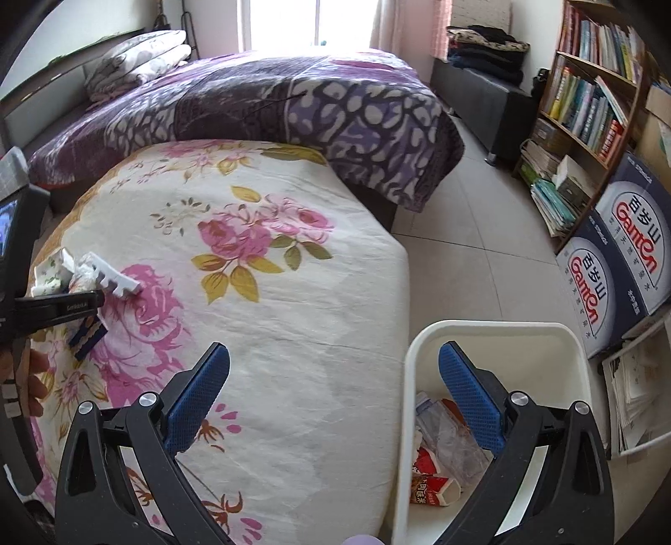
Question: What's the as-the-crow-flies distance from pixel x=363, y=401 to pixel x=520, y=182? [centimeters] Roughly is fine.
Answer: 123 centimetres.

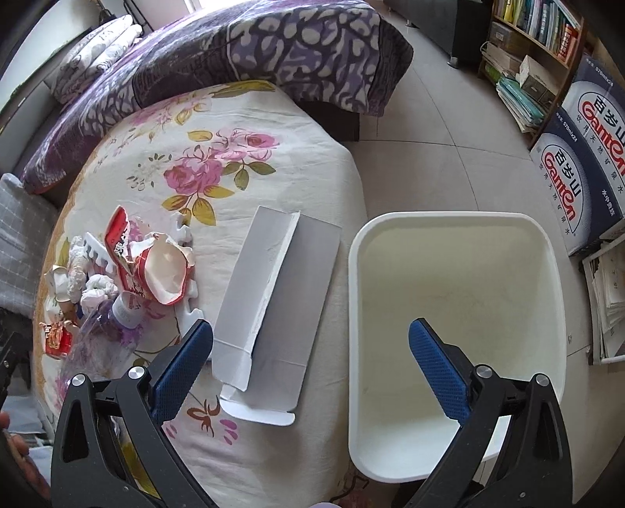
Question: What's the as-the-crow-flies distance from pixel x=331, y=185 to pixel x=325, y=106? [centimeters] Roughly is fine.
Answer: 35 centimetres.

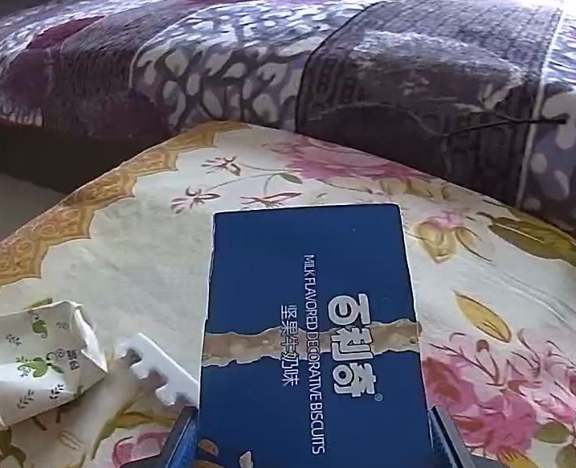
Question: What's the as-the-crow-flies distance from pixel x=544, y=150 to pixel x=8, y=398? [centimeters] Roughly is fine.
Answer: 50 centimetres.

